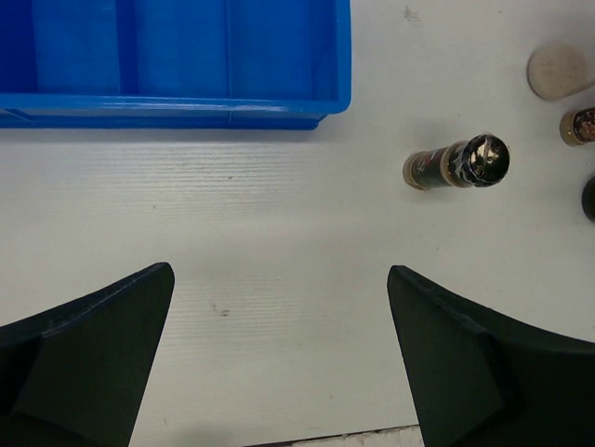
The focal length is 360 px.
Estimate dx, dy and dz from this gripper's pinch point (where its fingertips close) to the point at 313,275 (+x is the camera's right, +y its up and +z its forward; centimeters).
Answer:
(2.6, -2.9, 21.5)

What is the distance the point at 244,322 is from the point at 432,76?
1.043 ft

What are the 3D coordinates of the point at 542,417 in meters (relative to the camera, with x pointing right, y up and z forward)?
(0.042, -0.032, 0.060)

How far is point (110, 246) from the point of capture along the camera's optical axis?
0.33 m

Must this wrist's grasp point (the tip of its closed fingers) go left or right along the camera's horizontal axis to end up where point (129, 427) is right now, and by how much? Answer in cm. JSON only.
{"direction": "left", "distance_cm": 4.6}

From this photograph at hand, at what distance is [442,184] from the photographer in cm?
32.8

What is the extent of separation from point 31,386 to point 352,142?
13.29 inches

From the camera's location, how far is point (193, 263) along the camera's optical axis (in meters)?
0.34

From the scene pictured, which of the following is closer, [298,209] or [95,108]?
[95,108]

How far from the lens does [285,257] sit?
0.36 metres

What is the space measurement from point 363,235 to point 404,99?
147mm

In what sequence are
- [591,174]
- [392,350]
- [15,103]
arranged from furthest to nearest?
[591,174] > [392,350] > [15,103]

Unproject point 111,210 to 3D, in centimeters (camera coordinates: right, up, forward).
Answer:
(-16.5, 1.7, 32.7)

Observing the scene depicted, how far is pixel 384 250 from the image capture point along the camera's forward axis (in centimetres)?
37.8

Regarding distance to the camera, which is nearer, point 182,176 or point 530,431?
point 530,431

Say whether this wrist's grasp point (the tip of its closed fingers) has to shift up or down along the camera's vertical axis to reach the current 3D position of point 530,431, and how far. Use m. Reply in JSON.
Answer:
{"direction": "down", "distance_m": 0.019}

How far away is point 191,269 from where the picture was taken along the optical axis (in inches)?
13.49

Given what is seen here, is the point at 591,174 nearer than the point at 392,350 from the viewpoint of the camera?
No

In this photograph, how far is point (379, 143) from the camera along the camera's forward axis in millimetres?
371

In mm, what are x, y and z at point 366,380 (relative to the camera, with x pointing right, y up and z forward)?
(77, -158, 381)

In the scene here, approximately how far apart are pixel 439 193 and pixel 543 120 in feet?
0.51

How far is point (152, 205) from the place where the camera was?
0.33 m

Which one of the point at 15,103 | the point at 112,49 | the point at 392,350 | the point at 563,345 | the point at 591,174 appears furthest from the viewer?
the point at 591,174

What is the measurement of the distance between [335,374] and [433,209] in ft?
0.66

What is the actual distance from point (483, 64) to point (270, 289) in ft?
1.09

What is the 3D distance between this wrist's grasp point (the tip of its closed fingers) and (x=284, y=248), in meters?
0.21

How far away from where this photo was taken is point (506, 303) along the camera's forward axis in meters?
0.41
